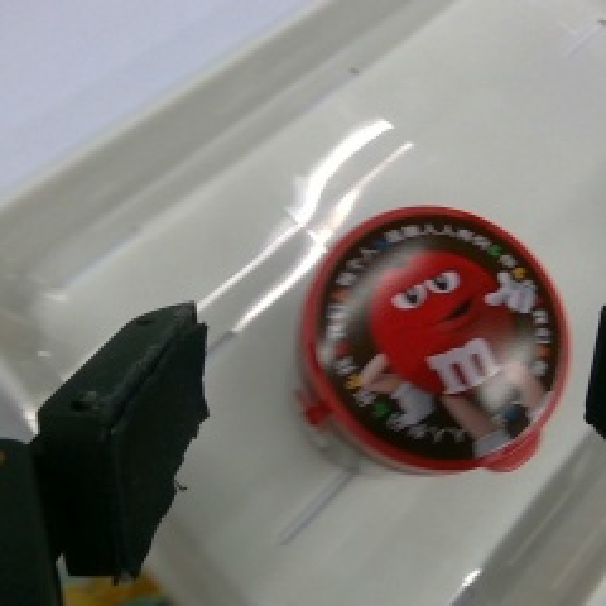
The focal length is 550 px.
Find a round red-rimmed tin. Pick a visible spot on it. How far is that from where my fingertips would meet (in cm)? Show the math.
Where the fingertips would meet: pixel (395, 339), depth ≈ 11.4 cm
Round red-rimmed tin: pixel (435, 339), depth ≈ 12.7 cm
Ahead = object depth - fingertip depth = 12.7 - 11.4 = 1.3 cm
Right of the fingertips ≈ 1.0 cm
Down from the fingertips ≈ 0.1 cm
Distance = √(ahead² + right² + down²) = √(1.3² + 1.0² + 0.1²) = 1.6 cm
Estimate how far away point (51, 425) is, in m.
0.064
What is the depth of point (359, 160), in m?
0.228
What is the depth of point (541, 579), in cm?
18.4
